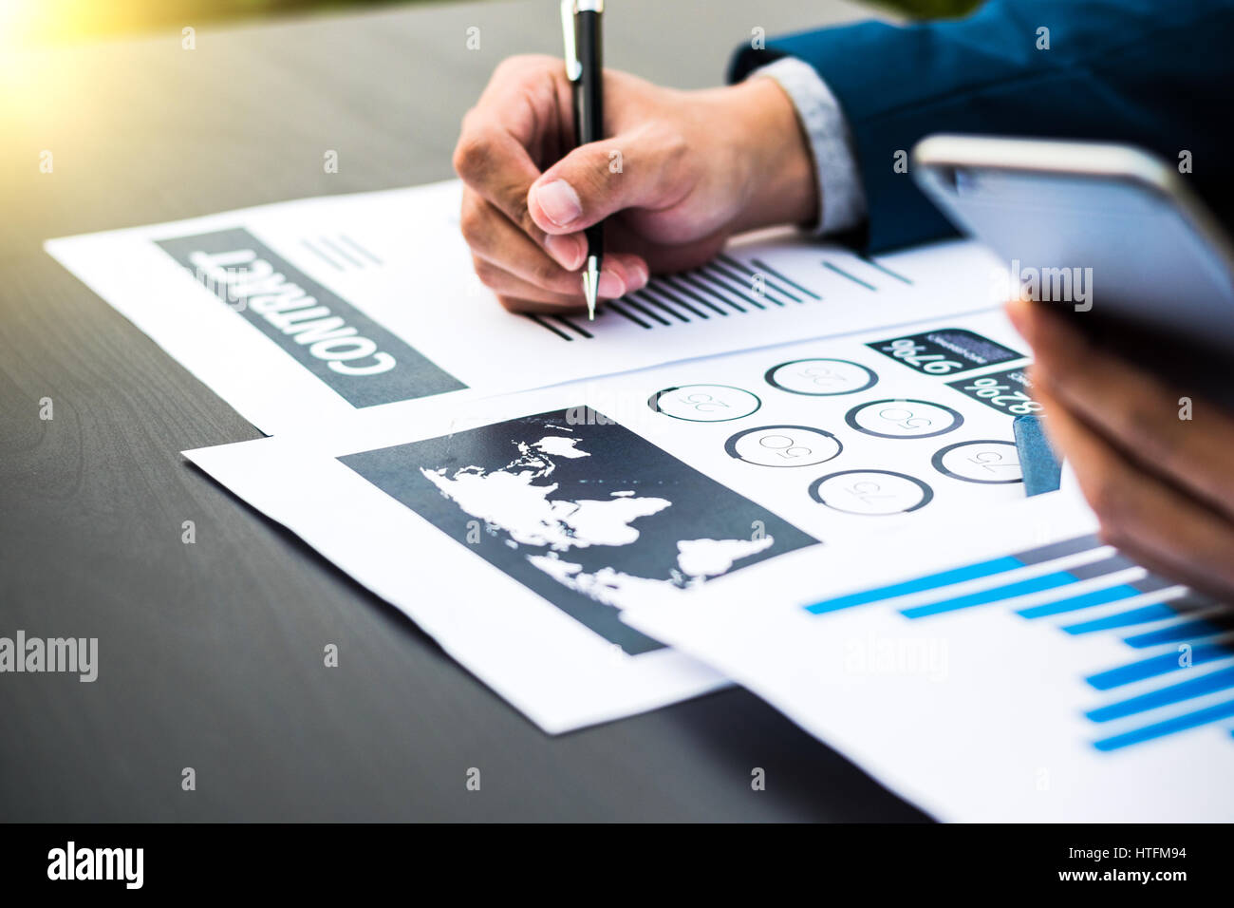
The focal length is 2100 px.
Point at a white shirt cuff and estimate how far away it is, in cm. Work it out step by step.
Location: (823, 142)
Endpoints: (793, 57), (854, 226)
Size in pixels = √((854 - 793)² + (226 - 57)²) = 180 px
True size ≈ 5.7 cm
Distance from the camera = focal length · true size / size in pixels = 2100 · 5.7 / 180 = 66.5 cm
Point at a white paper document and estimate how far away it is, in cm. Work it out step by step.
Location: (439, 323)
Endpoints: (54, 255), (987, 300)
Size in pixels = √((987 - 54)² + (300 - 255)²) = 934 px
True size ≈ 27.3 cm
Distance from the camera = focal length · true size / size in pixels = 2100 · 27.3 / 934 = 61.4 cm
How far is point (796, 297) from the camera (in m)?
0.621
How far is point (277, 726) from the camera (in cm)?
43.5
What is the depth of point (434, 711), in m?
0.439
